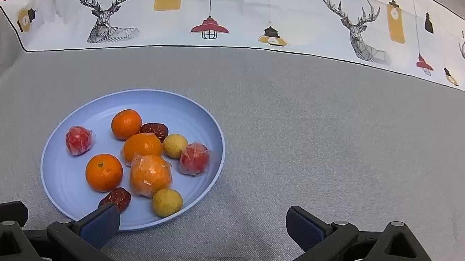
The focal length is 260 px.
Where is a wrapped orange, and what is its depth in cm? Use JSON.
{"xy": [150, 175], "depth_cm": 22.0}
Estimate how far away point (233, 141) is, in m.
0.299
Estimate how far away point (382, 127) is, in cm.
32.9
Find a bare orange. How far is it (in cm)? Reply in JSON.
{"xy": [142, 147], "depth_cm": 24.9}
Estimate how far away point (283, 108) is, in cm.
35.0
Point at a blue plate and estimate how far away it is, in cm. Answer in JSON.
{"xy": [68, 187], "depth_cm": 24.3}
